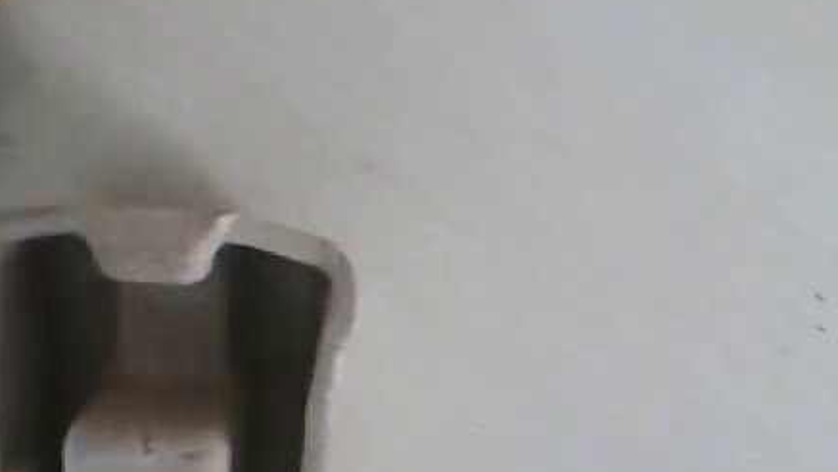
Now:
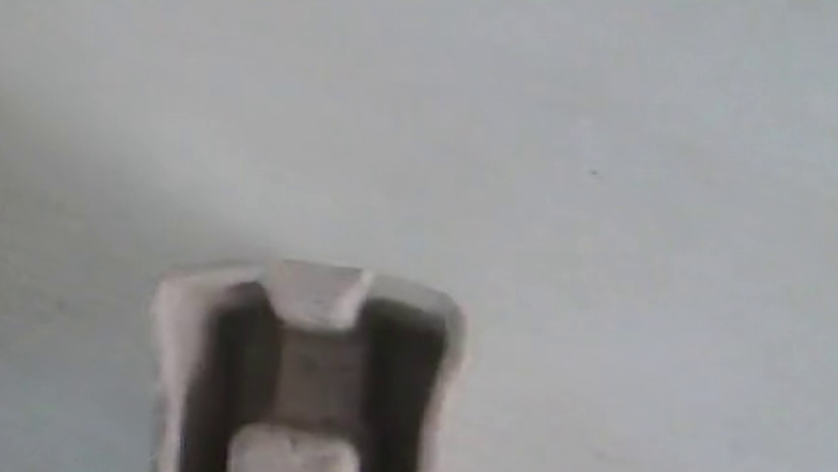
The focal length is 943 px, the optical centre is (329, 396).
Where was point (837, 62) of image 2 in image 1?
out of view
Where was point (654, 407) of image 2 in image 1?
out of view
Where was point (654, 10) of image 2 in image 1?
out of view
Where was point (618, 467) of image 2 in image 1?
out of view
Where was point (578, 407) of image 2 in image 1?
out of view
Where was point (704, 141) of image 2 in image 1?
out of view
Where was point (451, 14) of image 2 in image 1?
out of view
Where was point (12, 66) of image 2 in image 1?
out of view
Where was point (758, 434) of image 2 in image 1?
out of view
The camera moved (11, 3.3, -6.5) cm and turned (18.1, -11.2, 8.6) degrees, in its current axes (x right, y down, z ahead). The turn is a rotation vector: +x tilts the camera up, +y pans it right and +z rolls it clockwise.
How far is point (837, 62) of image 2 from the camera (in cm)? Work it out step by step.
Match in image 1: out of view, so can't triangulate
Estimated depth ≈ 21.0 cm
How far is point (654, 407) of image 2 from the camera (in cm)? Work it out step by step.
Match in image 1: out of view, so can't triangulate
Estimated depth ≈ 21.6 cm
